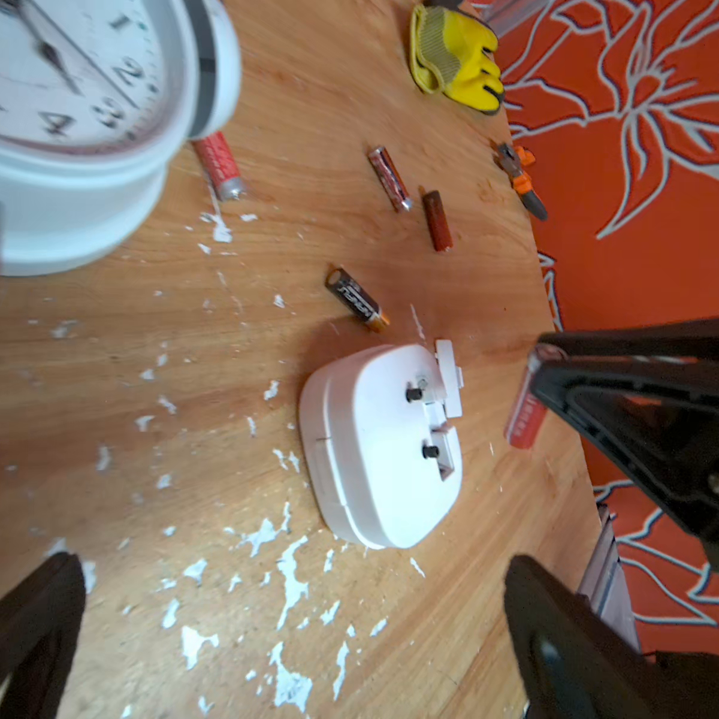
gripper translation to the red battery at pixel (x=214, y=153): 4.1 centimetres to the left / 7.9 centimetres up / 14.1 centimetres forward.
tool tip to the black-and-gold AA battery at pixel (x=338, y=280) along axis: 16.2 centimetres.
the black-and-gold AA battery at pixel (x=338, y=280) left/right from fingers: 2.0 centimetres to the right.
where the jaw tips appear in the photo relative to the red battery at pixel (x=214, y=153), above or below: Below.
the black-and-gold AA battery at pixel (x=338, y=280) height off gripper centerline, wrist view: 1.5 centimetres up.
